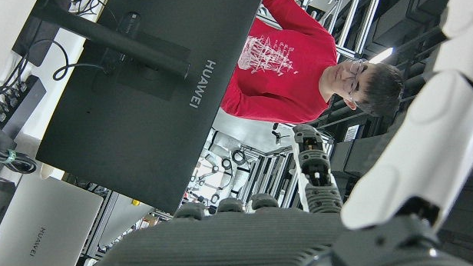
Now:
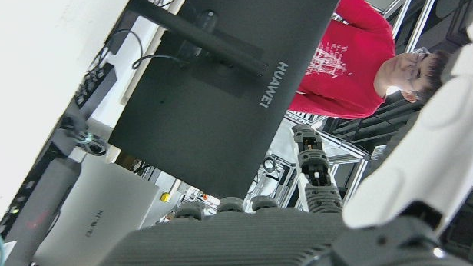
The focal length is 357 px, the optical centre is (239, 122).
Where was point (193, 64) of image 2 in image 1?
[119, 70]
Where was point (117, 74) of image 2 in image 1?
[46, 86]
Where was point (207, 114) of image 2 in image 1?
[136, 120]
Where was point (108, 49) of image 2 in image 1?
[27, 61]
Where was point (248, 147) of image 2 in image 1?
[181, 150]
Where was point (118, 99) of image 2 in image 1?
hidden
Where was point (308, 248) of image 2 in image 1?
on the gripper
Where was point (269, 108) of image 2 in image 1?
[199, 109]
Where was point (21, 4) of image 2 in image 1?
out of view
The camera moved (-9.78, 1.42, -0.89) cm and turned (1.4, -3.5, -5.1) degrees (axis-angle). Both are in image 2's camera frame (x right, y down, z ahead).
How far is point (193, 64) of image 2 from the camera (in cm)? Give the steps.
In image 1: (119, 70)
Lens distortion: small
Corrected for the turn = (119, 70) rotated by (-1.4, 3.5, 5.1) degrees = (148, 70)
Shift in x = 148 - 193 = -45 px
Pixels from centre = 148 - 239 = -91 px
Depth = (focal length · move right - pixels from centre · move ahead) / shift = (357 · (-9.78) - (-91) · (-0.89)) / (-45) = (-3491.46 - 80.99) / (-45) = -3572.45 / (-45) = 79.4 cm
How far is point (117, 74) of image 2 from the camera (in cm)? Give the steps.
In image 1: (46, 86)
Lens distortion: small
Corrected for the turn = (46, 86) rotated by (-1.4, 3.5, 5.1) degrees = (77, 80)
Shift in x = 77 - 117 = -40 px
Pixels from centre = 77 - 239 = -162 px
Depth = (focal length · move right - pixels from centre · move ahead) / shift = (357 · (-9.78) - (-162) · (-0.89)) / (-40) = (-3491.46 - 144.18) / (-40) = -3635.64 / (-40) = 90.9 cm
